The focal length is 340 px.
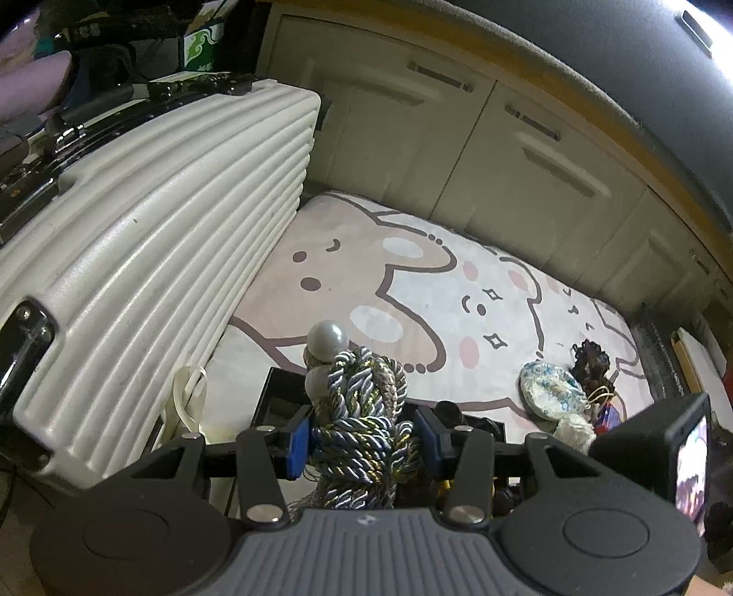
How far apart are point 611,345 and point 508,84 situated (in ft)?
1.69

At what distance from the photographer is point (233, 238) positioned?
28.4 centimetres

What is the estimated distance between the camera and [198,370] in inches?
10.70

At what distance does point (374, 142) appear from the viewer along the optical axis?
19.77 inches

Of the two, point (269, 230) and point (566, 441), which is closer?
point (566, 441)

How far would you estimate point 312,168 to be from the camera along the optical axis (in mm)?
549

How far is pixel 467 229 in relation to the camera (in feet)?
1.96

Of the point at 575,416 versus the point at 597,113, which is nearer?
the point at 575,416

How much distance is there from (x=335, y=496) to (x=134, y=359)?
147 millimetres

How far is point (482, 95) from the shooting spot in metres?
0.41

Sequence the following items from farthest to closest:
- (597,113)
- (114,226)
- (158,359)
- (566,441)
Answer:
(597,113) → (566,441) → (158,359) → (114,226)

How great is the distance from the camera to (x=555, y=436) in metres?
0.34

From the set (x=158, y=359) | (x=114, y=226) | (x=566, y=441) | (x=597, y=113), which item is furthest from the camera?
(x=597, y=113)

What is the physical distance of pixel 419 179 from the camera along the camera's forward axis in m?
0.54

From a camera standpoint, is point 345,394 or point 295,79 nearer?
point 345,394

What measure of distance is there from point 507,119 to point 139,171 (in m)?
0.52

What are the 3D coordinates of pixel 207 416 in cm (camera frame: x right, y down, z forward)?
(-14.1, 7.4, 27.6)

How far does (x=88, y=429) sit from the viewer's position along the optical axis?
0.430 feet

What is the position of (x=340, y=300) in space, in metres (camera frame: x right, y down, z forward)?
(-0.030, -0.040, 0.401)

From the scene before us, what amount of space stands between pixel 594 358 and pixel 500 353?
0.475 feet

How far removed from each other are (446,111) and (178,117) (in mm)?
407

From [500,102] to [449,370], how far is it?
41.9cm

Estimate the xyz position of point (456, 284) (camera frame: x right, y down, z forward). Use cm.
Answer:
(13.4, -7.4, 48.6)
